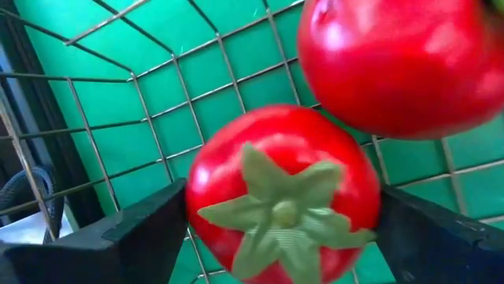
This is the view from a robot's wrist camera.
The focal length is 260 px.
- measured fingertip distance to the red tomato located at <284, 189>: 31 mm
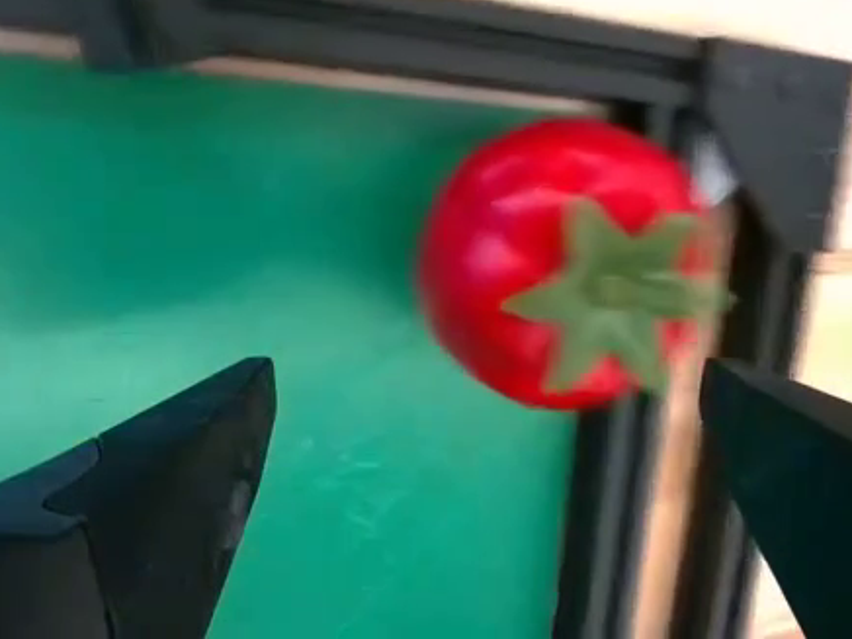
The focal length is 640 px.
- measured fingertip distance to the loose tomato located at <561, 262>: 46 mm
